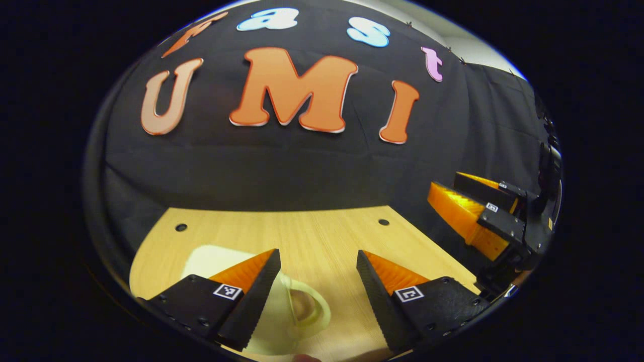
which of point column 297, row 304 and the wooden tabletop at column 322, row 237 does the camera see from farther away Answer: the wooden tabletop at column 322, row 237
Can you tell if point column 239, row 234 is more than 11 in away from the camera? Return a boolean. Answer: true
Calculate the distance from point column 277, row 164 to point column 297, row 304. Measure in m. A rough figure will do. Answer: 0.50 m
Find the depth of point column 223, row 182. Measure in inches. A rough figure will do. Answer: 21 in
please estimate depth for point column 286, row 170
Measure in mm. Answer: 574 mm
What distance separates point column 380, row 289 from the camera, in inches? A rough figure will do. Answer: 3 in
